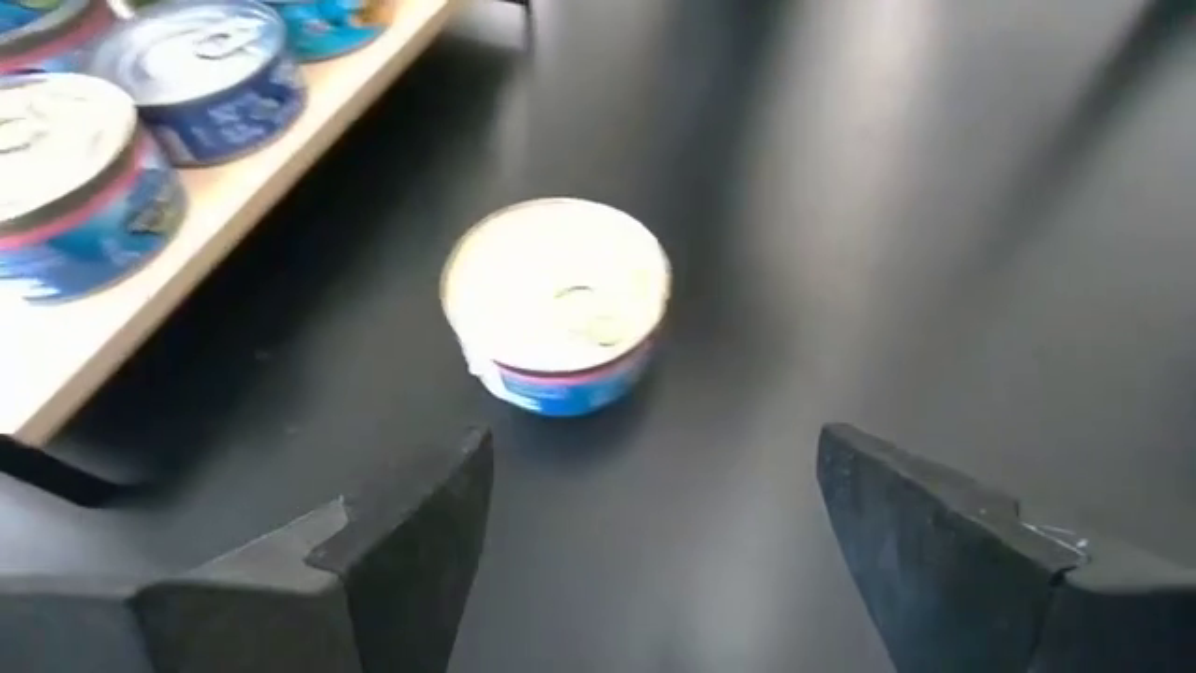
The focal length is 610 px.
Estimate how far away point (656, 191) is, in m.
0.329
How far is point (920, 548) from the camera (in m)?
0.077
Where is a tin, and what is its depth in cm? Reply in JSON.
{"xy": [557, 328], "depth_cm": 22.9}
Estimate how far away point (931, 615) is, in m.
0.076
